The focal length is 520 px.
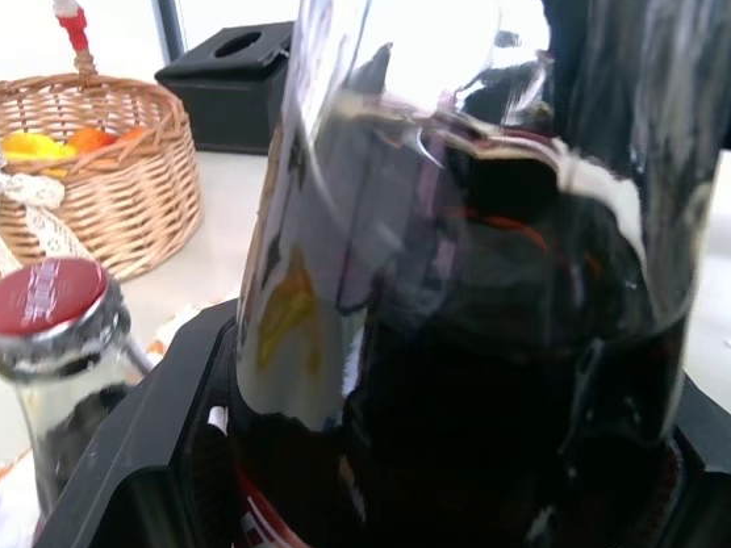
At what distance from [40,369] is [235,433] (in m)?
0.075

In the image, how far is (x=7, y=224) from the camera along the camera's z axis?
0.342m

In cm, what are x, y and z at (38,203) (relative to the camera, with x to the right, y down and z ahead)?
(-21.3, -4.6, 33.1)

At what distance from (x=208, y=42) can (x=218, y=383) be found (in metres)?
0.667

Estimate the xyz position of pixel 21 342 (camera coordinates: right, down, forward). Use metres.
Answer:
(-0.075, 0.015, 0.110)

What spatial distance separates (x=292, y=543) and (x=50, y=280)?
0.095 m

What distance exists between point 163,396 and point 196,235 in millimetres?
421

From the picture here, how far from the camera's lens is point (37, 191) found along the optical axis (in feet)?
1.078

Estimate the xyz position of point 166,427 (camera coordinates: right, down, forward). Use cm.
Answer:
(-2.3, 1.8, 6.0)

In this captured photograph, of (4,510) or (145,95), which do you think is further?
(145,95)

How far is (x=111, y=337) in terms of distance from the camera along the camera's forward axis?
0.403 ft

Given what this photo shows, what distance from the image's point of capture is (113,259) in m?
0.389

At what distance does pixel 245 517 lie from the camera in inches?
2.54

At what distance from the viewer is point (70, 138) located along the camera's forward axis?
46.9 cm

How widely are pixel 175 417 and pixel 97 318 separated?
7.0 cm

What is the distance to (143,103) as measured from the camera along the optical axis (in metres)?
0.475

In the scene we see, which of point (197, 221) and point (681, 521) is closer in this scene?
point (681, 521)

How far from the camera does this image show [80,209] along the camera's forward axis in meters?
0.352

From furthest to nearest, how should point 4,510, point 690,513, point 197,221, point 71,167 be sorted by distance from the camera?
point 197,221 → point 71,167 → point 4,510 → point 690,513

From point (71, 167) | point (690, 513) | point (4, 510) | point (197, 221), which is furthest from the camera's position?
point (197, 221)

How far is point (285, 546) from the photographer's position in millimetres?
61

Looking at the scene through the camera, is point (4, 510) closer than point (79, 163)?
Yes

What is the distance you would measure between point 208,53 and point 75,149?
0.218m
